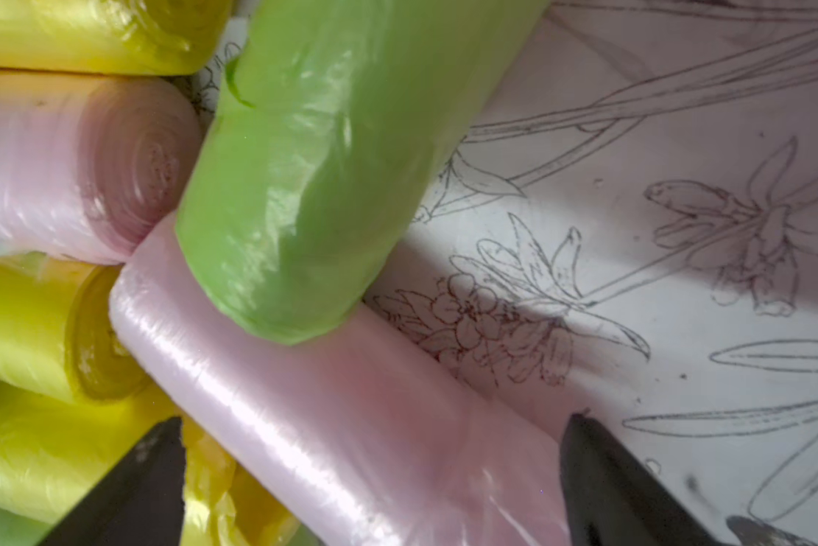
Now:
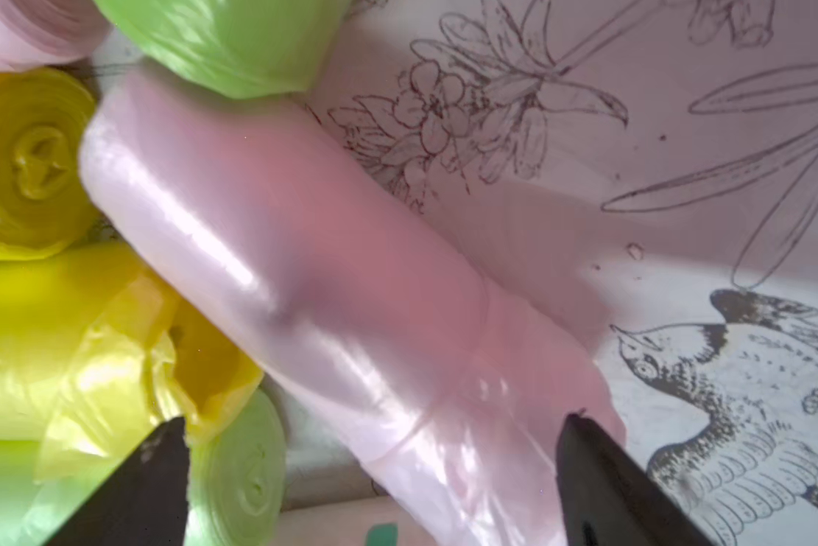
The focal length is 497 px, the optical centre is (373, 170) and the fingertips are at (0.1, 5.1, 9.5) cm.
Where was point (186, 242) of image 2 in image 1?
[236, 421]
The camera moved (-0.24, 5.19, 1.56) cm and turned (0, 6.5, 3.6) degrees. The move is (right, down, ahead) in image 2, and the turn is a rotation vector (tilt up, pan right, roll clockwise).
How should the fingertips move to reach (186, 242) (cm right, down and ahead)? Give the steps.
In image 1: (236, 421)
Lens distortion: small
Without the rotation = (236, 421) rotated by (0, -6.5, -3.6) degrees = (190, 441)
Parallax in y = 441 - 242 = 199 px
Pixels from centre = 441 - 170 = 271 px
Depth = (focal length * move down - pixels from centre * move ahead) / parallax = (497 * 5.19 - 271 * 1.56) / 199 = (2579.43 - 422.76) / 199 = 2156.67 / 199 = 10.8 cm
Right of the camera = (x - centre x) * depth / focal length = (186 - 373) * 10.8 / 497 = -4.1 cm
Down from the camera = (y - centre y) * depth / focal length = (242 - 170) * 10.8 / 497 = 1.6 cm
Offset = (right, down, depth) - fingertips = (-4.1, 1.6, 10.8) - (0.1, 5.1, 9.5) = (-4.2, -3.5, 1.3) cm
Would closing now pinch that exact spot? no
